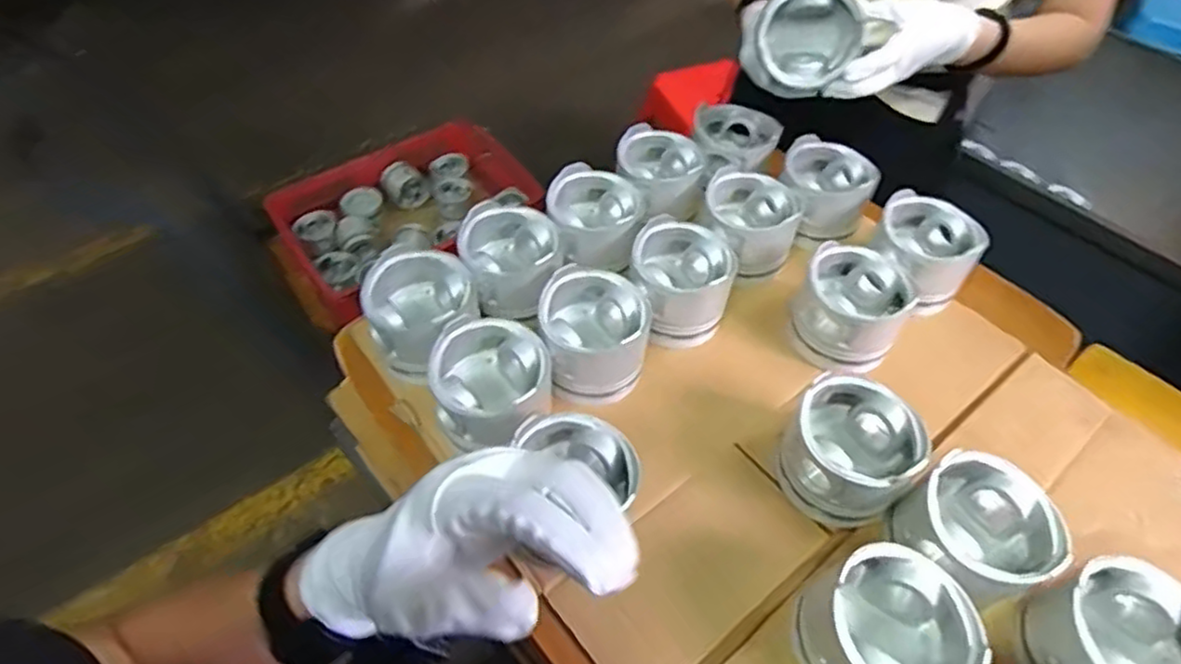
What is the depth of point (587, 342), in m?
0.62
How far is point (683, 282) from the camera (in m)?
0.66
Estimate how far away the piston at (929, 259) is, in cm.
74.3
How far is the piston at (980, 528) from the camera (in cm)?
53.9
